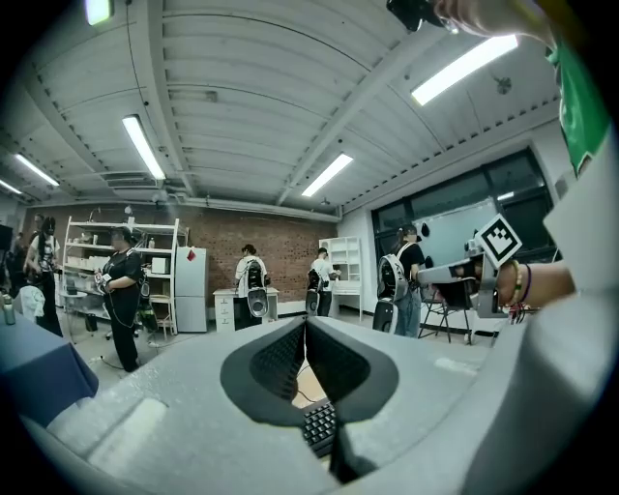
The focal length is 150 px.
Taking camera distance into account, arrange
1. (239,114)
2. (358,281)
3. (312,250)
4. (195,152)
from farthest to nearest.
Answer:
1. (312,250)
2. (358,281)
3. (195,152)
4. (239,114)

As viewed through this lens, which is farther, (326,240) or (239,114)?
(326,240)

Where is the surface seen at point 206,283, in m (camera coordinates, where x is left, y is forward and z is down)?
(1.873, 2.405, 0.736)

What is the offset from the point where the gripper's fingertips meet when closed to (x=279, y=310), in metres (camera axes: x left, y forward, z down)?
(0.646, 3.147, 1.509)

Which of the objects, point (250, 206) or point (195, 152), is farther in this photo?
point (250, 206)

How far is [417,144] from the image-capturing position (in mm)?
1685

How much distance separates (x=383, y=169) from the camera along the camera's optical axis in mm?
2422

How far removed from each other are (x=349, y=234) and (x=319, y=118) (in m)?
3.019

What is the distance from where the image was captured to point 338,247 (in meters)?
3.631

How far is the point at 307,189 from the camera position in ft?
8.270

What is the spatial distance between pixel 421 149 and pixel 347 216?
2530 mm

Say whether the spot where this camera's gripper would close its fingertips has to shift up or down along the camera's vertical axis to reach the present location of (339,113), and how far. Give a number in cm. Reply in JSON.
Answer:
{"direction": "up", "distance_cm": 151.0}

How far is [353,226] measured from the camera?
12.707ft

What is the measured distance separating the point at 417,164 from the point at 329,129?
192.9cm

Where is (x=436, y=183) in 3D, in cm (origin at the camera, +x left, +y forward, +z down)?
(-256.1, 218.7, -121.2)

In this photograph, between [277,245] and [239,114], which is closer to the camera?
[239,114]

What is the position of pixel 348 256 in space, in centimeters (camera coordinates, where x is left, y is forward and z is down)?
(-104.4, 350.8, 29.2)

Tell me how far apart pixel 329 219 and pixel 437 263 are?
278.5 cm

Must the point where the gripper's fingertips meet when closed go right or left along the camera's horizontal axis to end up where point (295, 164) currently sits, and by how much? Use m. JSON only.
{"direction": "left", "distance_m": 0.191}

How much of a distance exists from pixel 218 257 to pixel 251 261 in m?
1.192

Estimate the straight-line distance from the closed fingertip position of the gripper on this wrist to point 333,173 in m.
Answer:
2.272

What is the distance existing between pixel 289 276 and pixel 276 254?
0.644m

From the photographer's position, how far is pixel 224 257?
9.685 feet

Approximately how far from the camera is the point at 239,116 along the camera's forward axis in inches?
52.06

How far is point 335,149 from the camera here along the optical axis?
1990 millimetres

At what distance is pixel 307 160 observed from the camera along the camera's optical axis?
1.996 m

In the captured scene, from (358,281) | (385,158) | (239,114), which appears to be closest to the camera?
(239,114)
